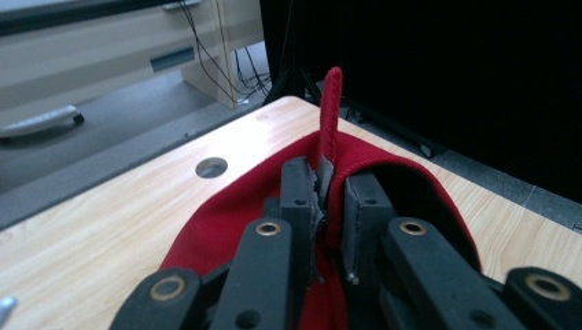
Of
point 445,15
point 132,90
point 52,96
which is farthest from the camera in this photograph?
point 132,90

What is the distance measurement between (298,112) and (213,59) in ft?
3.663

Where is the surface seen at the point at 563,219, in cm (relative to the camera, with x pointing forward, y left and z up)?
(105.9, -97.4, -19.3)

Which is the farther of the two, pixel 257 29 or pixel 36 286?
pixel 257 29

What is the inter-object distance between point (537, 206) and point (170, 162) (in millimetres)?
1289

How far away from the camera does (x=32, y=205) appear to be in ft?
3.825

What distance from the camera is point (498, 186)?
1.194 metres

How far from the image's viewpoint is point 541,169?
1028mm

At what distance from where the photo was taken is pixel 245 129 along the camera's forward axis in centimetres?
53.7

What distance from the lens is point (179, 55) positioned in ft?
4.439

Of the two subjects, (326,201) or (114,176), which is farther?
(114,176)

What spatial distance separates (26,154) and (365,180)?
183.5 cm

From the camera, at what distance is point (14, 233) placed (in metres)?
0.377

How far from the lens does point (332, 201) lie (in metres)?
0.092

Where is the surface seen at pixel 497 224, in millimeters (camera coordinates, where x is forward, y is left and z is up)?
(369, -257, -74)

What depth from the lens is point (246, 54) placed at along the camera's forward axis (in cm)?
172.3

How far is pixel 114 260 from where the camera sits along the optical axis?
13.55 inches

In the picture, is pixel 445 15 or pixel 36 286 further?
pixel 445 15

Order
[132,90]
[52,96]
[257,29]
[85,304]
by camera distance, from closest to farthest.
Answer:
[85,304] → [52,96] → [257,29] → [132,90]

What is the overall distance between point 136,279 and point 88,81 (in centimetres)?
113.2

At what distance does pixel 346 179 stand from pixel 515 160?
1.272 metres

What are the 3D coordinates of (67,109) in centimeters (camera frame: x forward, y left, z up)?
(153.1, 115.8, 29.0)

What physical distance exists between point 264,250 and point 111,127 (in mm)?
1779
